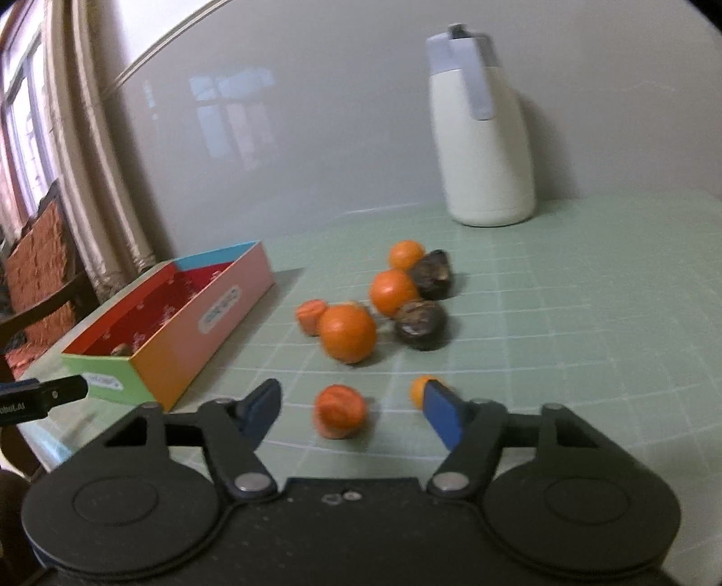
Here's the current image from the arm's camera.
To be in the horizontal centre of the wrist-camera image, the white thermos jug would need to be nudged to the left.
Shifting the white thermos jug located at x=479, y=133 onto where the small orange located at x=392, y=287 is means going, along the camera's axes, 12 centimetres left, 19 centimetres down and 8 centimetres back.
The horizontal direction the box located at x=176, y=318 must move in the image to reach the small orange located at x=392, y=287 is right.
